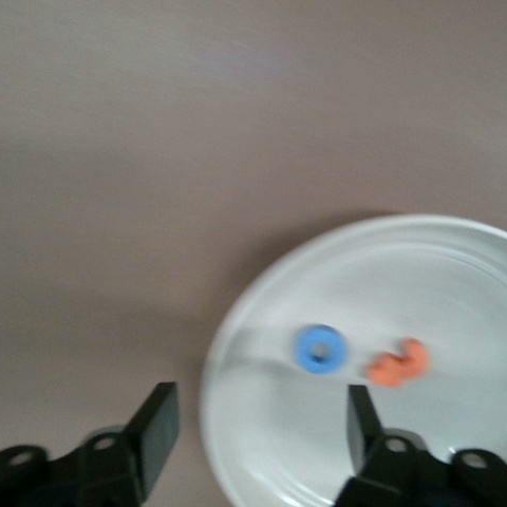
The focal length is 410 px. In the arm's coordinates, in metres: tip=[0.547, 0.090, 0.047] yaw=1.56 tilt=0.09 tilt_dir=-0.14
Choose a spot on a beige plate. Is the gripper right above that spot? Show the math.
Beige plate: pixel (480, 297)
Where the gripper would land: (270, 356)
Offset right in the picture ≈ 0.104 m
Offset up in the picture ≈ 0.030 m
Picture right, in the arm's axes = (cos(yaw), sin(yaw)) = (cos(1.56), sin(1.56)) = (0.011, 1.000)
Picture up, in the arm's axes = (-sin(yaw), cos(yaw)) = (-1.000, 0.011)
Move = offset right · picture right + offset up · picture up = 0.104 · (0.011, 1.000) + 0.030 · (-1.000, 0.011) = (-0.029, 0.104) m
New position = tip + move = (0.547, 0.090) + (-0.029, 0.104) = (0.518, 0.194) m
Length of the move = √((-0.029)² + 0.104²) = 0.108 m
Lined up (within 0.02 m)? 0.108 ≥ 0.02, so no
